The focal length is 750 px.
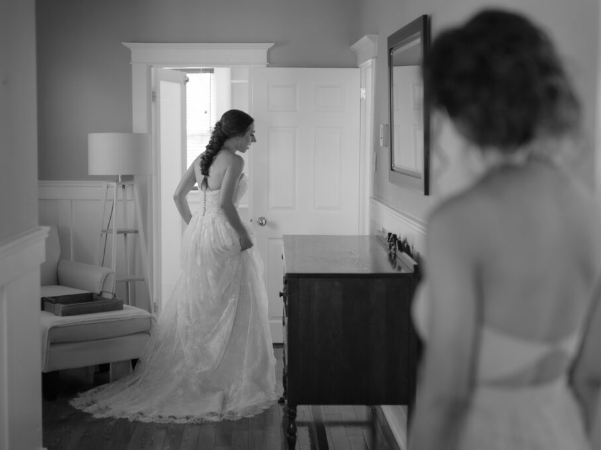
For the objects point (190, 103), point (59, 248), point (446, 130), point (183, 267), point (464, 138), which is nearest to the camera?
point (464, 138)

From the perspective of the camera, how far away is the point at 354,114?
5.45 meters

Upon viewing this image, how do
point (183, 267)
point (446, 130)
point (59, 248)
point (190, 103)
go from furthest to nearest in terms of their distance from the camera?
point (190, 103) > point (59, 248) > point (183, 267) > point (446, 130)

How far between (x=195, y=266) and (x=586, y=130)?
135 inches

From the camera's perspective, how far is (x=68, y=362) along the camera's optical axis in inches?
169

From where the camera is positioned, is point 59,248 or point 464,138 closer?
point 464,138

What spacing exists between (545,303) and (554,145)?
9.0 inches

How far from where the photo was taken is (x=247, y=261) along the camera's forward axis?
173 inches

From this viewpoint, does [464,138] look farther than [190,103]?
No

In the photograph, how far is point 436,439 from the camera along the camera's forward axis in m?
1.20

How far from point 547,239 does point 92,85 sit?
487 cm

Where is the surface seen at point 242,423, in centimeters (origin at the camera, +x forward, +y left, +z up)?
(391, 30, -104)

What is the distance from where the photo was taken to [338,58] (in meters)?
5.51

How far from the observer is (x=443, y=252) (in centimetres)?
112

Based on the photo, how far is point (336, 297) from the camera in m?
3.02

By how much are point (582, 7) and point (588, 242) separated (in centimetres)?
75

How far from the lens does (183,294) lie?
4445 millimetres

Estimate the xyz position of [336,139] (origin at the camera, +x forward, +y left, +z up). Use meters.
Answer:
(5.47, -0.26, 0.62)

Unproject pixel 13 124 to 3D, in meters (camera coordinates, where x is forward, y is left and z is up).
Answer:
(2.70, 1.04, 0.36)

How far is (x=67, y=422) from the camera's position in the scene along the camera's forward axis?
12.8 ft

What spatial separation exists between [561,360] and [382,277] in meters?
1.84

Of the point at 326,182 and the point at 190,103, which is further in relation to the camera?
the point at 190,103

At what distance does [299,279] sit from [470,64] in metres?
2.03
